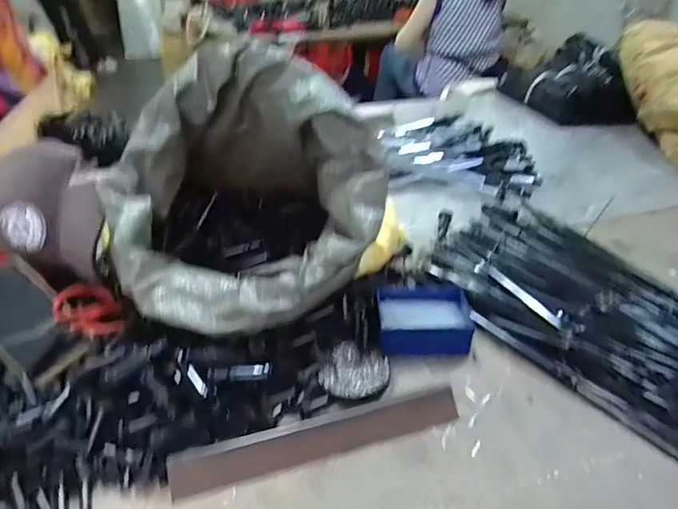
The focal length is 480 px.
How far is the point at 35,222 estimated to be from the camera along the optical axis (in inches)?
22.84

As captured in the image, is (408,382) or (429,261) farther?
(429,261)

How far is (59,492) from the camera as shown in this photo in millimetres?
425

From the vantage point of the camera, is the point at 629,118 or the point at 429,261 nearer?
the point at 429,261

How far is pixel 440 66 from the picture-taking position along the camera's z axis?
273.1 cm

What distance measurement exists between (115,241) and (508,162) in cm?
86.5

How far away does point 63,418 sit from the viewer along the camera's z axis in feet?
1.521

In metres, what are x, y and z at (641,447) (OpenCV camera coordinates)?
(0.295, 0.188, 0.466)

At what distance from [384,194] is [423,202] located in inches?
15.75

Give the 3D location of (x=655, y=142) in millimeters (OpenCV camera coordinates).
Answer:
(834, -296, 1263)

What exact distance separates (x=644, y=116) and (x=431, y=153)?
707 mm

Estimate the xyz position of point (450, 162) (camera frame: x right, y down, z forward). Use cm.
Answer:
(25.2, -20.9, 108.4)

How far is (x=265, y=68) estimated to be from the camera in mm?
568

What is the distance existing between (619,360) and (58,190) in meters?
0.693

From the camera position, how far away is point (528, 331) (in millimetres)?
580

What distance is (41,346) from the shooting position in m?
0.543

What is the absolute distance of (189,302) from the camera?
20.20 inches

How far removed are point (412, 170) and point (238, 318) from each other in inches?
27.68

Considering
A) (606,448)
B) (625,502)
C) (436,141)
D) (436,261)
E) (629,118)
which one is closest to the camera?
(625,502)

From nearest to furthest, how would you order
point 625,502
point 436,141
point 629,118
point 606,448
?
point 625,502, point 606,448, point 436,141, point 629,118

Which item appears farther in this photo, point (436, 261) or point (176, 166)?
point (436, 261)

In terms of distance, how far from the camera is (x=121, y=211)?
20.71 inches

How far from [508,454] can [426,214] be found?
0.509 metres
